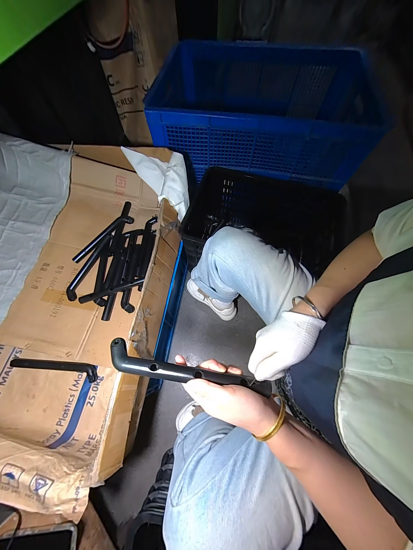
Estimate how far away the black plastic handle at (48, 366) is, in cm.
55.2
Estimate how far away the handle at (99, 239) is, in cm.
70.0
